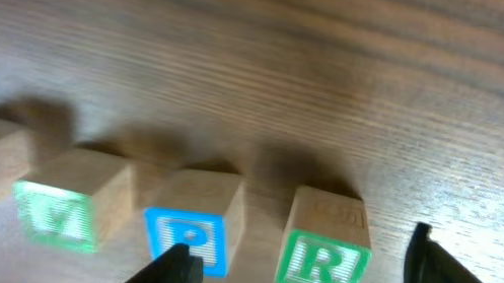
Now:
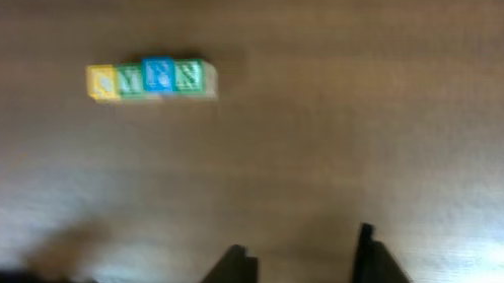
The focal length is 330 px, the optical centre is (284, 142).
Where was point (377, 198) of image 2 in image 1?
out of view
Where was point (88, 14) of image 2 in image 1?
out of view
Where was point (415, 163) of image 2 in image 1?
out of view
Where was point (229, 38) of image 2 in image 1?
[313, 143]
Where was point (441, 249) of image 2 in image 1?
out of view
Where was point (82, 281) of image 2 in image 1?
out of view
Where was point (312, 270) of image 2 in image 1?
out of view
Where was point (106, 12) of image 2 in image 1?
out of view
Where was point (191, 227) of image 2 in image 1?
out of view
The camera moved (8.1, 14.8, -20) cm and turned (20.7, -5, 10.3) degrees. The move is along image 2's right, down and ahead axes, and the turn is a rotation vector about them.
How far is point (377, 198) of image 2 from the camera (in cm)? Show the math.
Same point in image 1: out of view, so can't triangulate
Estimated depth ≈ 31.3 cm
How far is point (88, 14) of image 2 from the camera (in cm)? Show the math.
Same point in image 1: out of view, so can't triangulate
Estimated depth ≈ 35.0 cm
